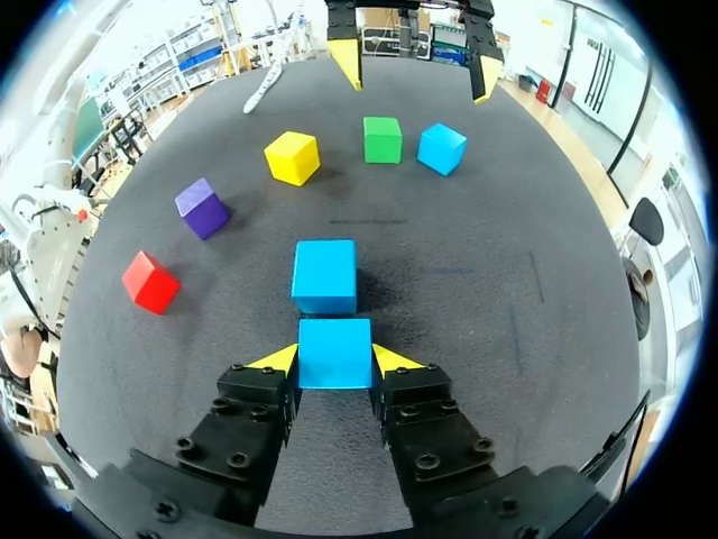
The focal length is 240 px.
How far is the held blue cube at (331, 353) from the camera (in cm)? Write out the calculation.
True size ≈ 3.1 cm
Edge pixels: (297, 353), (373, 353)
Apparent size = 373 - 297 = 76 px
Depth = focal length * true size / apparent size = 240 * 3.1 / 76 = 9.8 cm
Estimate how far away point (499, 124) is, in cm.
22.9
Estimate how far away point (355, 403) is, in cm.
10.6
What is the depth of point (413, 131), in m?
0.213
